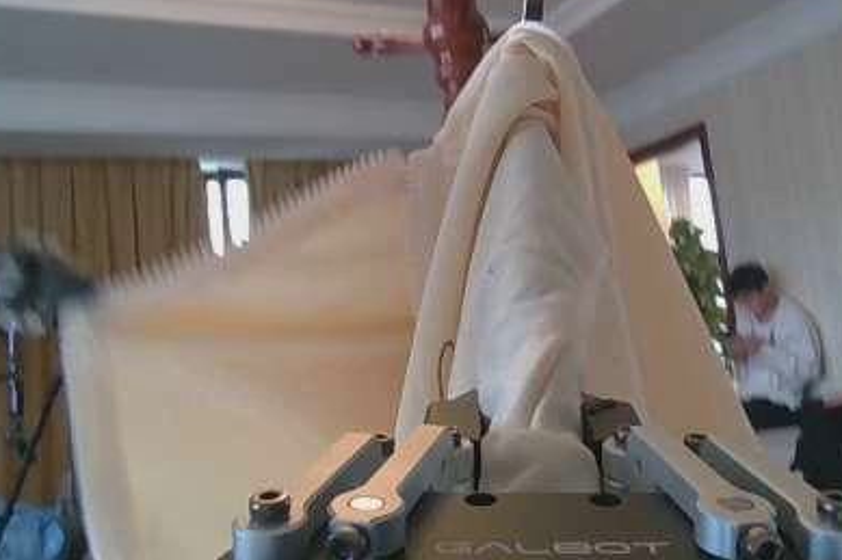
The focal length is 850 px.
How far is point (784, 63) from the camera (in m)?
4.427
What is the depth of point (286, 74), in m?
4.457
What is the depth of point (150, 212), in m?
4.920
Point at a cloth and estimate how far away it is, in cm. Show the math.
Pixel: (778, 375)
Edge pixels: (776, 308), (780, 405)
Size in pixels = √((780 − 776)² + (405 − 308)²) = 97 px
True size ≈ 49.0 cm
Depth = focal length × true size / size in pixels = 850 × 49.0 / 97 = 429.4 cm
